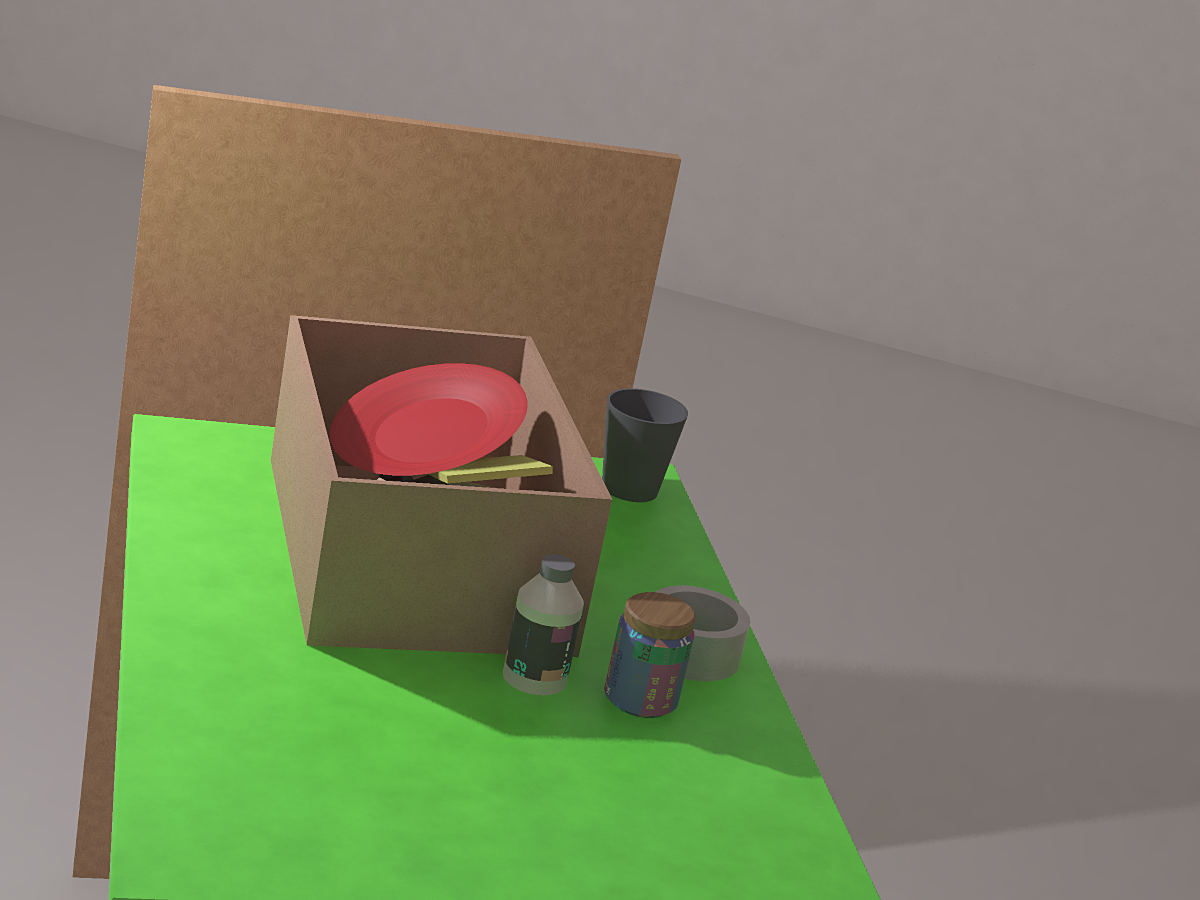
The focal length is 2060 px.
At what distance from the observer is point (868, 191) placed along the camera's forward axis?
5.290 metres

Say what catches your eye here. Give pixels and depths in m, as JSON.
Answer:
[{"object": "plate", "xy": [428, 419], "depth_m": 2.081}, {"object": "jar", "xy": [650, 655], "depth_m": 1.847}]

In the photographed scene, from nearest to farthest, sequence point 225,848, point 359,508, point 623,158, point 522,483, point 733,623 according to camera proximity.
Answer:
point 225,848, point 359,508, point 733,623, point 522,483, point 623,158

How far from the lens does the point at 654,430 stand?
2.243 meters

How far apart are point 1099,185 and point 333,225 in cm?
311.4

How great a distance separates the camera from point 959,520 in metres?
4.499

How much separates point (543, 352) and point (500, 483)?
39.1cm

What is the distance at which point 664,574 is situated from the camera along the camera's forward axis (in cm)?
214.7

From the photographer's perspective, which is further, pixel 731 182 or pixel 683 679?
pixel 731 182

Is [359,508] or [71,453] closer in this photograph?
[359,508]

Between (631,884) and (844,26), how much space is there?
12.541 feet

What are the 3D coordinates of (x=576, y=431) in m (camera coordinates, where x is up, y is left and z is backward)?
(0.018, 0.023, -2.013)

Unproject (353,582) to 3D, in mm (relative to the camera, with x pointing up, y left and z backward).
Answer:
(-120, 224, -1865)

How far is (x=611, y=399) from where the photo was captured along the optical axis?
2.290 m

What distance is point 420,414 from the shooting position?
209.1 cm

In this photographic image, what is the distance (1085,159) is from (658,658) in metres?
3.603

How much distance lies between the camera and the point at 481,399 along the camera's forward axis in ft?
6.867

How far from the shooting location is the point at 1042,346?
5334 mm
